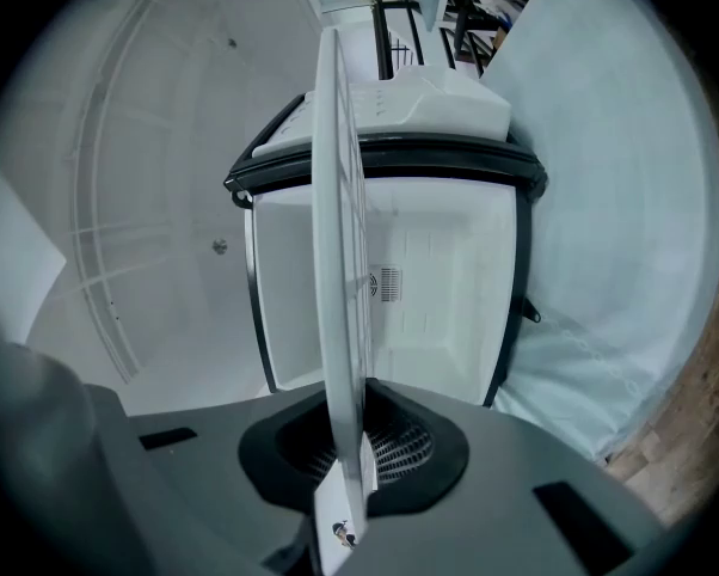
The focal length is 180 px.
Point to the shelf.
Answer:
[339, 269]

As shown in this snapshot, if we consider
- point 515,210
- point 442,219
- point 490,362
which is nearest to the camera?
point 515,210

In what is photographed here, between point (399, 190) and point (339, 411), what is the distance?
10.77 inches

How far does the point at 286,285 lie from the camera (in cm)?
35.1

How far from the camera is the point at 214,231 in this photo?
76.01 inches

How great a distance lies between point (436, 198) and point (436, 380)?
0.351 metres

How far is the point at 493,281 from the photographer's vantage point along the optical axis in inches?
10.17

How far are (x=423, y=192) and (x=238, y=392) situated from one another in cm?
174.1

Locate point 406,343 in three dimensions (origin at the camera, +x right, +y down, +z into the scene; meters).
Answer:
(0.129, 0.152, 0.472)

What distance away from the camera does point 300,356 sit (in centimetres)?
39.2

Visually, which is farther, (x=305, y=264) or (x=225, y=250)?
(x=225, y=250)

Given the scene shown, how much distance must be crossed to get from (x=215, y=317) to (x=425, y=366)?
106.34 inches

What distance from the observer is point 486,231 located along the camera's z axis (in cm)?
27.1

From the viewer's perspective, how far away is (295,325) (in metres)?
0.383

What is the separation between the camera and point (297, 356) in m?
0.383

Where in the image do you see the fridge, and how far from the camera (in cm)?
(388, 240), 43.0 cm

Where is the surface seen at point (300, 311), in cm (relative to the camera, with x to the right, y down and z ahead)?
(-13.6, 5.3, 40.1)

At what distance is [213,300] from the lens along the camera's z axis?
2052 millimetres

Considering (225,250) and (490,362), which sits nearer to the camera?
(490,362)
